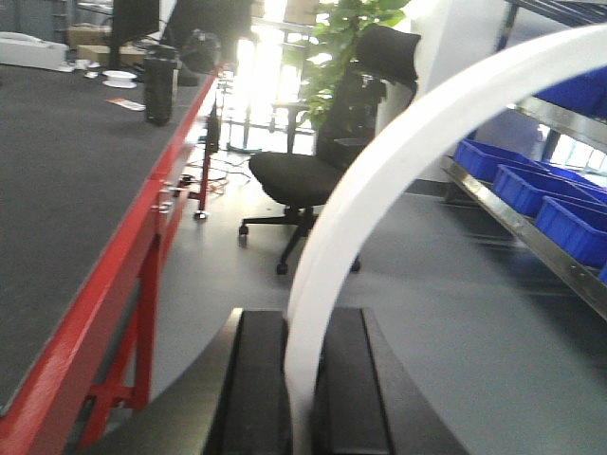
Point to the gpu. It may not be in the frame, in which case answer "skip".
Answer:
skip
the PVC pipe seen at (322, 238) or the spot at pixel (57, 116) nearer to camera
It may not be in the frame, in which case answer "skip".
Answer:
The PVC pipe seen at (322, 238).
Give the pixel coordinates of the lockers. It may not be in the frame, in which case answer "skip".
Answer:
skip
